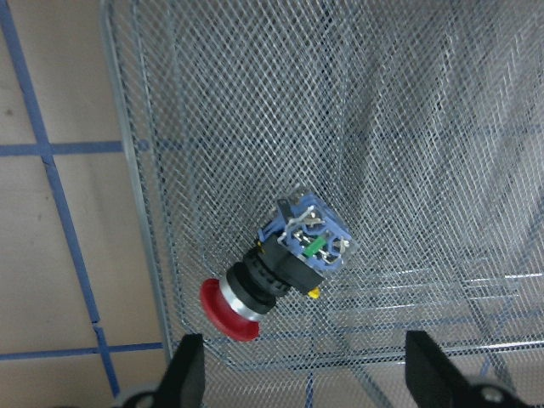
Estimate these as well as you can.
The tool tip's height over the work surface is 0.218 m.
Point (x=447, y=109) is 0.028 m above the work surface.
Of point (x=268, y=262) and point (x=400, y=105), point (x=400, y=105) is lower.
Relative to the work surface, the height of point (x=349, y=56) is 0.029 m.
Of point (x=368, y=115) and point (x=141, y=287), point (x=141, y=287) is lower.
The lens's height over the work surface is 0.329 m.
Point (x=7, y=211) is 0.000 m above the work surface.
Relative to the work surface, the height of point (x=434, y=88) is 0.029 m.
